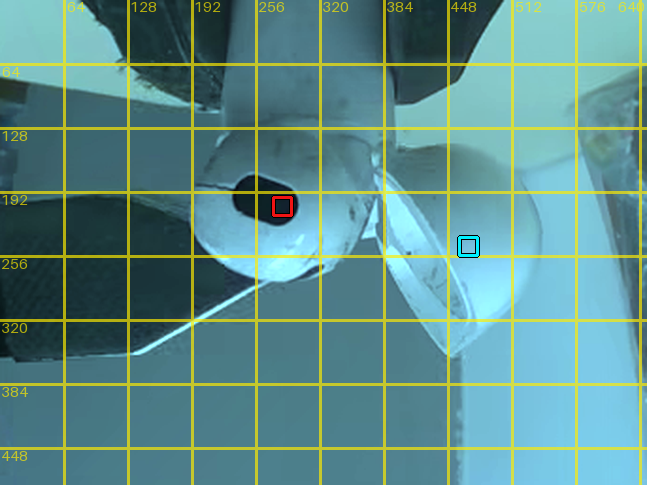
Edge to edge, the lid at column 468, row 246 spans 2 cm.
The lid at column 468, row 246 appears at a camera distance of 8 cm.
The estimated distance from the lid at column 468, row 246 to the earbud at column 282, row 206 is 2 cm.
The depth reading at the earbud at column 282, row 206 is 7 cm.
